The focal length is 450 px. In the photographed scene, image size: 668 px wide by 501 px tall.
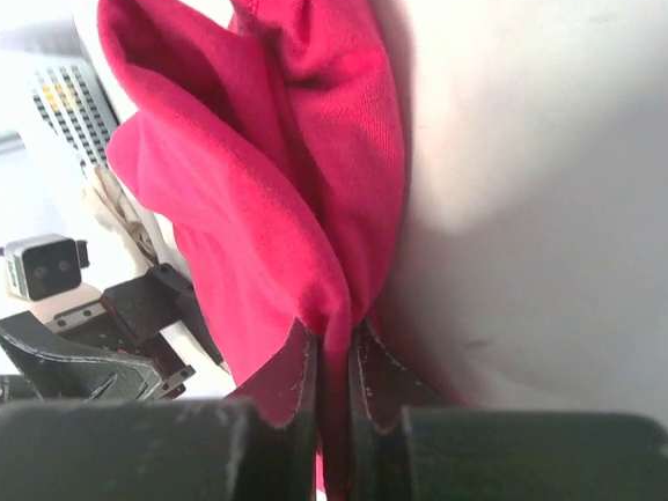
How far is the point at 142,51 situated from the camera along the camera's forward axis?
0.428 feet

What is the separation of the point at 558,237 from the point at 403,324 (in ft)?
0.236

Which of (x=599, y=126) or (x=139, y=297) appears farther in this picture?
(x=139, y=297)

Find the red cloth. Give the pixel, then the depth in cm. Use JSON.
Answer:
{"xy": [258, 156], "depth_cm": 12.0}

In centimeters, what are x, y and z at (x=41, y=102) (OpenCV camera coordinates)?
(-34.4, -17.4, 53.7)

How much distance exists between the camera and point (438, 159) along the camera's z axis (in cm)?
10.0

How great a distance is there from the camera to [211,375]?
391 millimetres

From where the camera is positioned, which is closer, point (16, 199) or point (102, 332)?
point (102, 332)

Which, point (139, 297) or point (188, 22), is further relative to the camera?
point (139, 297)

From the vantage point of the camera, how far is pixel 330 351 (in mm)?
115

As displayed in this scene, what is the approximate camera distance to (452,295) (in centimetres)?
11.5

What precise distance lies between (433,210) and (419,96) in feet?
0.086

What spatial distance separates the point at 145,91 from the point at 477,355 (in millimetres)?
113

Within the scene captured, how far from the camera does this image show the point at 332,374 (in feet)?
0.367

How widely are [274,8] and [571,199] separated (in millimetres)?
79

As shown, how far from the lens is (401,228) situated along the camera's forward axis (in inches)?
4.86

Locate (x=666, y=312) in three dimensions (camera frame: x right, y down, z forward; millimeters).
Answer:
(51, 10, 68)

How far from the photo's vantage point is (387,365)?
0.096 meters
